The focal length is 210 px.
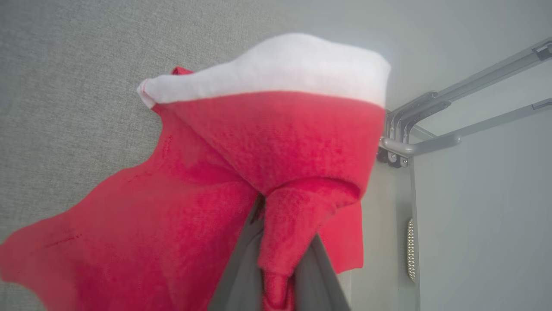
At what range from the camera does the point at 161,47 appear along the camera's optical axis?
198 millimetres

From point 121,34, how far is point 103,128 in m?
0.089

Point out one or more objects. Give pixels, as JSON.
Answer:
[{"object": "white band", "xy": [276, 71]}, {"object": "garment", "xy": [276, 142]}]

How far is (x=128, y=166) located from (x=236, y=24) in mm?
194

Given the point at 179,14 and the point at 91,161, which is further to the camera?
the point at 179,14

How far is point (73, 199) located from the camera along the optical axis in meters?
0.149

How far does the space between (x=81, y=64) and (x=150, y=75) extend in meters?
0.050

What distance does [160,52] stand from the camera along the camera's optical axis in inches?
7.76

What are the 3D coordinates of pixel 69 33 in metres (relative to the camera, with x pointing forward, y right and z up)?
(0.166, -0.169, 0.100)

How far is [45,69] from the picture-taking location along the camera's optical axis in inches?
6.04

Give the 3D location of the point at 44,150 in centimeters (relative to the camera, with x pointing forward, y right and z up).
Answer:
(14.4, -16.4, 0.3)

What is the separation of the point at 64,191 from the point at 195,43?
17.0cm

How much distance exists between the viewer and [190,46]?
21.2 cm

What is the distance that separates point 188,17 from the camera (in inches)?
8.70

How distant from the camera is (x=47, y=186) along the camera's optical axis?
0.466 feet

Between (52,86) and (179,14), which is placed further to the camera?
(179,14)

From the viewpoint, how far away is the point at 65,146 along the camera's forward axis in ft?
0.495
